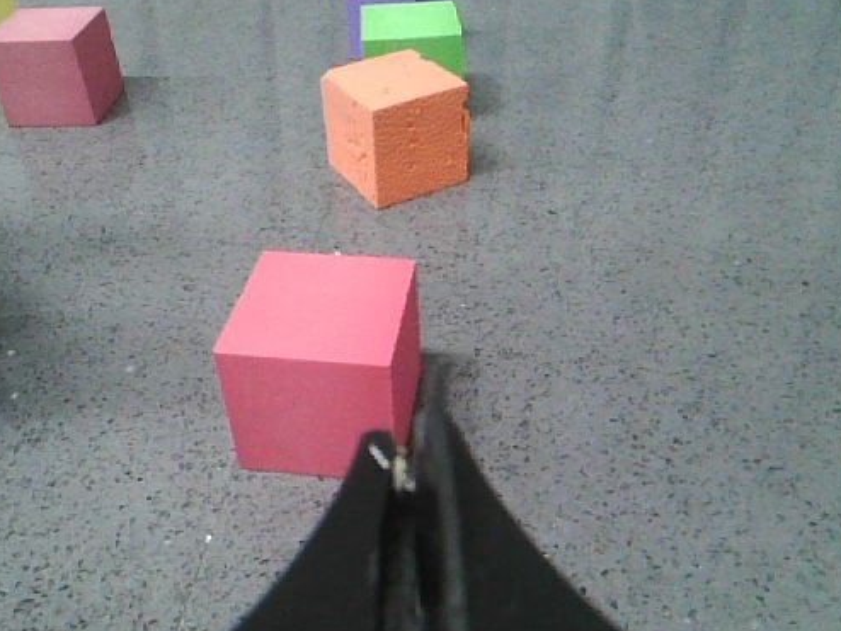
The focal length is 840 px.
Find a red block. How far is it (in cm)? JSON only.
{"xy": [317, 351], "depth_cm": 28.2}
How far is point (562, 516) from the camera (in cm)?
29.5
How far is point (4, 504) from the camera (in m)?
0.311
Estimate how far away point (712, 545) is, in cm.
28.3
